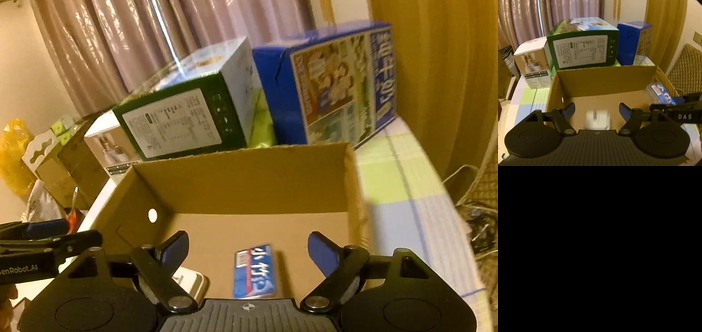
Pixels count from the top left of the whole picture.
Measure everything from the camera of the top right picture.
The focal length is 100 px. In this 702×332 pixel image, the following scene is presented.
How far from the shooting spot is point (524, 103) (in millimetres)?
305

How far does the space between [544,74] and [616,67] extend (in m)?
0.26

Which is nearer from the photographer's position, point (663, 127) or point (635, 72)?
point (663, 127)

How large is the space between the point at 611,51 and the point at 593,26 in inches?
3.78

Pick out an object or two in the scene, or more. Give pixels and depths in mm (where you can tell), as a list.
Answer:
- white plug adapter (597, 120)
- blue milk carton (633, 42): 305 mm
- white carton (533, 66): 284 mm
- open brown cardboard box (605, 81): 301 mm
- green carton (583, 47): 255 mm
- blue label (659, 94): 168 mm

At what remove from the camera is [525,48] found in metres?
0.26

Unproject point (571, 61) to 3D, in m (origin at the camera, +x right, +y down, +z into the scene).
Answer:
(-0.079, -0.060, 0.277)

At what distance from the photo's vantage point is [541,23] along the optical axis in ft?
2.90

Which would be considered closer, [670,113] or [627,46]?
[670,113]

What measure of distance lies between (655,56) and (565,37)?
71.0 cm

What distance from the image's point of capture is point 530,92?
1.140 feet

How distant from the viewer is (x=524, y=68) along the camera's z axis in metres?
0.28

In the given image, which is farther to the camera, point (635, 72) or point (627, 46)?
point (627, 46)

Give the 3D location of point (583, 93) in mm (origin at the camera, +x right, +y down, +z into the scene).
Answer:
(-50, 42, 330)

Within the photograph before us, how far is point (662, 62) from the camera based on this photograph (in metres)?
0.74

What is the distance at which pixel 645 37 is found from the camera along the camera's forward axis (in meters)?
0.35

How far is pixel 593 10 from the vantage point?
0.98 m

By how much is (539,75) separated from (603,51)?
0.25 metres
